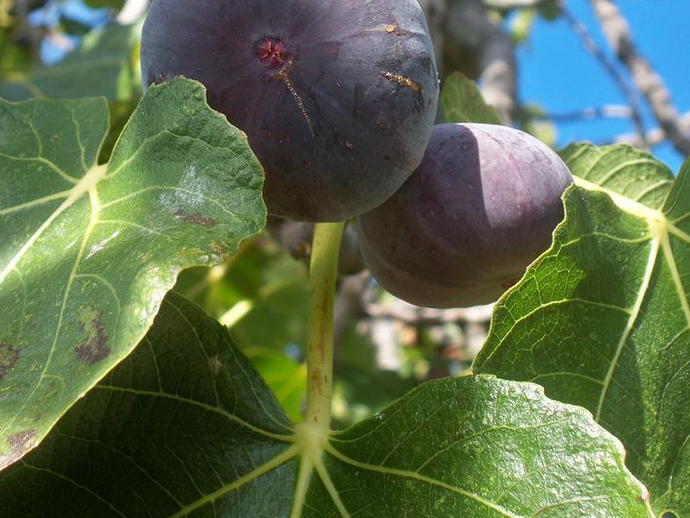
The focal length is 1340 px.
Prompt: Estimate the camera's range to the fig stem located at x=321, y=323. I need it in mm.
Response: 242 mm

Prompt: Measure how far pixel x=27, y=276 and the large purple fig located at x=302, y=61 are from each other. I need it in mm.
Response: 57 mm

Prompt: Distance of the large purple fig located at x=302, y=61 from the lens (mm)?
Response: 220 mm

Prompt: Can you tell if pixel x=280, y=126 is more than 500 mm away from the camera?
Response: nope

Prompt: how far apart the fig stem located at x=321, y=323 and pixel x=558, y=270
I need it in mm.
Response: 44 mm

